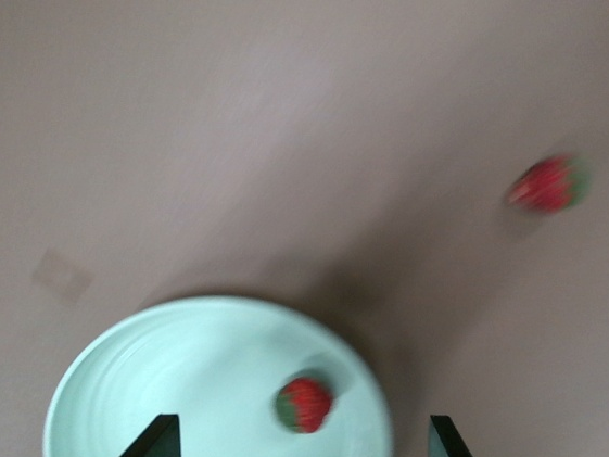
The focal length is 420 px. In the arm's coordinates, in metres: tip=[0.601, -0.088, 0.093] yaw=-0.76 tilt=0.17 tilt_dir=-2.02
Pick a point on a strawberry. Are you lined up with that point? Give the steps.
Strawberry: at (303, 402)
Spot straight below the gripper: (306, 337)
Offset right in the image ≈ -0.003 m
Offset up in the image ≈ -0.029 m
Image right, in the arm's axes = (cos(yaw), sin(yaw)) = (cos(-0.76), sin(-0.76)) = (0.725, -0.689)
Image up, in the arm's axes = (-sin(yaw), cos(yaw)) = (0.689, 0.725)
Move = offset right × image right + offset up × image up = -0.003 × (0.725, -0.689) + (-0.029) × (0.689, 0.725) = (-0.022, -0.019) m
Goal = tip + move = (0.601, -0.088) + (-0.022, -0.019) = (0.579, -0.107) m
Length of the move = √((-0.022)² + (-0.019)²) = 0.029 m
Lined up (within 0.02 m)? 0.029 ≥ 0.02, so no
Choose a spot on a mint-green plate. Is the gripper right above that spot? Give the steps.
Mint-green plate: at (210, 360)
Spot straight below the gripper: (306, 337)
Offset right in the image ≈ -0.060 m
Offset up in the image ≈ -0.018 m
Image right, in the arm's axes = (cos(yaw), sin(yaw)) = (cos(-0.76), sin(-0.76)) = (0.725, -0.689)
Image up, in the arm's axes = (-sin(yaw), cos(yaw)) = (0.689, 0.725)
Move = offset right × image right + offset up × image up = -0.060 × (0.725, -0.689) + (-0.018) × (0.689, 0.725) = (-0.056, 0.028) m
Goal = tip + move = (0.601, -0.088) + (-0.056, 0.028) = (0.545, -0.060) m
Length of the move = √((-0.056)² + 0.028²) = 0.063 m
Lined up (within 0.02 m)? 0.063 ≥ 0.02, so no
